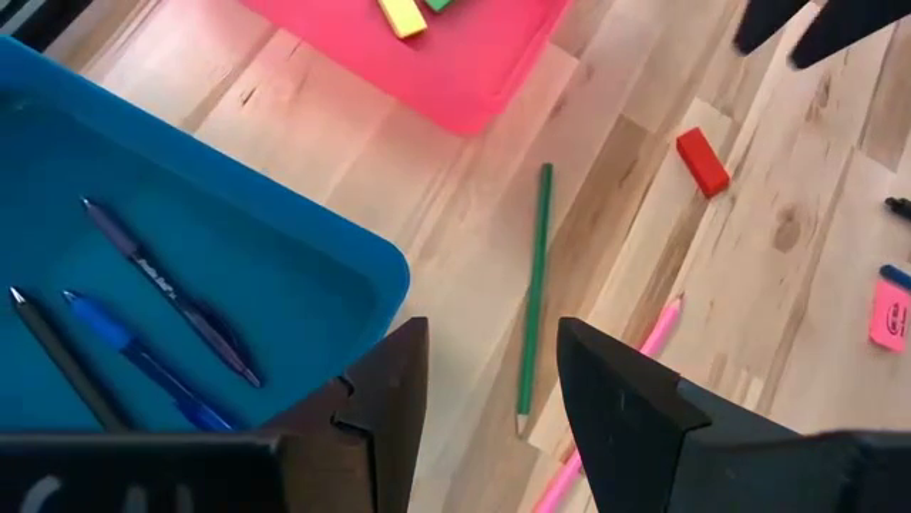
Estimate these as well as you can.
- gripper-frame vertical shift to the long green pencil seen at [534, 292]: down 6.4 centimetres
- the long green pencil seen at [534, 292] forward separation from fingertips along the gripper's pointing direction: 17.4 centimetres
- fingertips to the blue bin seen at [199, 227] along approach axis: 15.9 centimetres
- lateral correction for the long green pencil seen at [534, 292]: right
